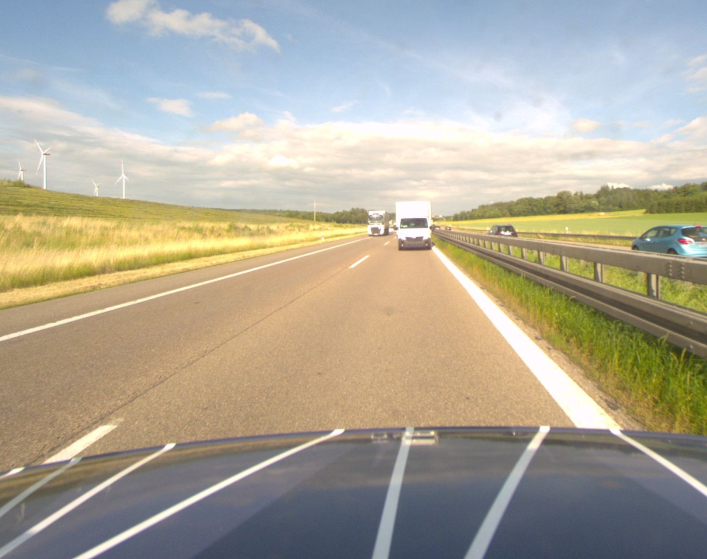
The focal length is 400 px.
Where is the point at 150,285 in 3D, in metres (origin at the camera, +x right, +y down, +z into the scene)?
(-6.40, 0.09, 14.26)

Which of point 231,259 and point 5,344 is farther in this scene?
point 231,259

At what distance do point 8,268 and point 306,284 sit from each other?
391 inches

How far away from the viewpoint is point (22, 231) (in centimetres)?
3149

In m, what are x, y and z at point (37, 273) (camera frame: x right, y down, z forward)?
(-10.25, -0.33, 15.03)

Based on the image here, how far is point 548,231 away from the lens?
148ft

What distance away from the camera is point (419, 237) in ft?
78.8

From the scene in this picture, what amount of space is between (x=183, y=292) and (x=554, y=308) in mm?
9911

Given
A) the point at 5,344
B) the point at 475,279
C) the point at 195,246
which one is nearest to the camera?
the point at 5,344

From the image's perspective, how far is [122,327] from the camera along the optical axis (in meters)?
8.12

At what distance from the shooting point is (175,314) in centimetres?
890

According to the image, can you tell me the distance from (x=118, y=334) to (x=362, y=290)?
5094mm

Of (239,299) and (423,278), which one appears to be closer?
(239,299)

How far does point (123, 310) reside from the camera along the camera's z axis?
9.80 m

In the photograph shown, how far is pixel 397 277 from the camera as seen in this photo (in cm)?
1265

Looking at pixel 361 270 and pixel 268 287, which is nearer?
pixel 268 287

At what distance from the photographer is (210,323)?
7.82 metres

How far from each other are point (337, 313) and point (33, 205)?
193 feet

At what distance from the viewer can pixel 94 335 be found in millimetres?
7537

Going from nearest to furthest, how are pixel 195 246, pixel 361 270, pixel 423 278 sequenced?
pixel 423 278
pixel 361 270
pixel 195 246

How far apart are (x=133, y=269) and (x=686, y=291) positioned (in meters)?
20.2

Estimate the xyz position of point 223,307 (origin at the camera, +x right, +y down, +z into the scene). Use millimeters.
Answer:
(-2735, 543, 9425)

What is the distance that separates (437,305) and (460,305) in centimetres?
48
